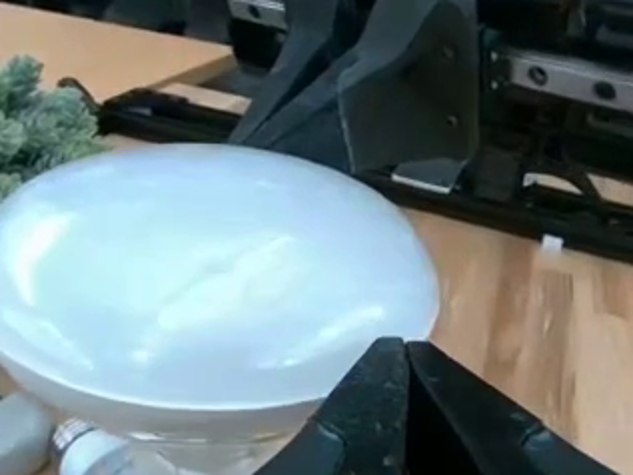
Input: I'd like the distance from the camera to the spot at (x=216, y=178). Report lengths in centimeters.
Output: ~15.1 cm
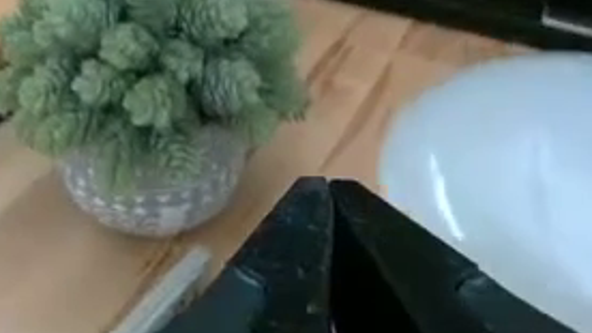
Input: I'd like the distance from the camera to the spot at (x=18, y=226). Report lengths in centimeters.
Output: ~33.4 cm
